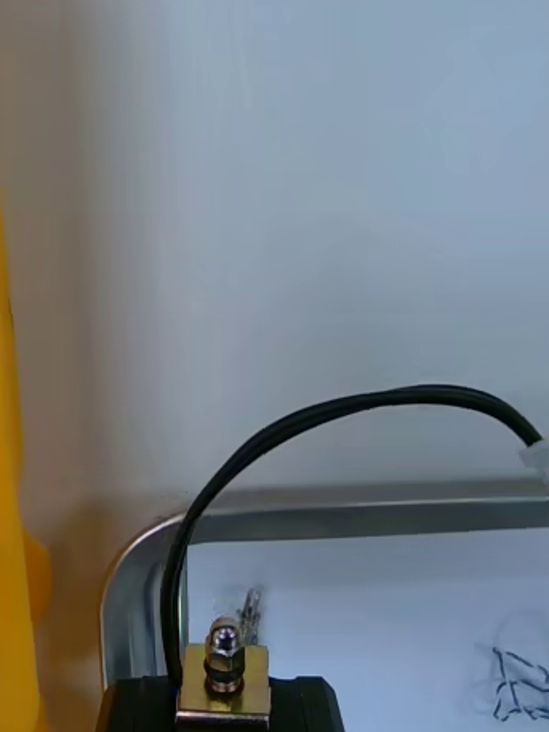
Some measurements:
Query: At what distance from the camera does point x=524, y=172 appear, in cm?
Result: The camera is 23 cm from point x=524, y=172.
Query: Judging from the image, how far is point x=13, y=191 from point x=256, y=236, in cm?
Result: ~8 cm
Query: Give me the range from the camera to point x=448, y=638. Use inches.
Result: Close to 10 in.
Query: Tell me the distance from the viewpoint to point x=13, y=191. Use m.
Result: It's roughly 0.20 m from the lens.
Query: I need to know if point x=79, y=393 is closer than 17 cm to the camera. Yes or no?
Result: no
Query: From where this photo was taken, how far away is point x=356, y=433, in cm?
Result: The depth is 24 cm.
